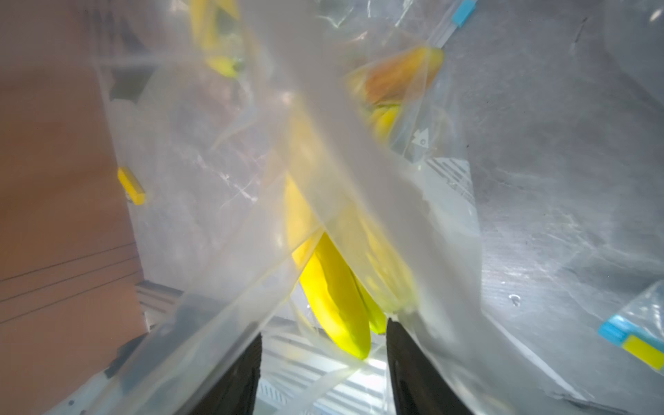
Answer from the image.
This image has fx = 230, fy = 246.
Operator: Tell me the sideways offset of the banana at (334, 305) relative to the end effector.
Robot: 0.2 inches to the right.
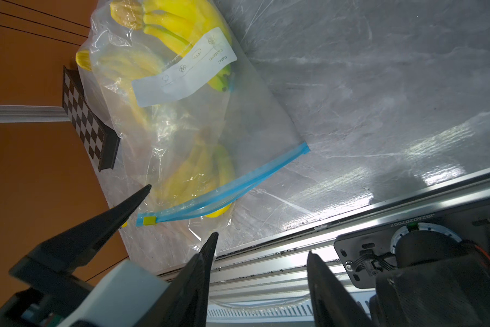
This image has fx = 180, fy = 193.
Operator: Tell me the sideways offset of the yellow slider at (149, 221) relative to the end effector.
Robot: 5.0 inches to the left.
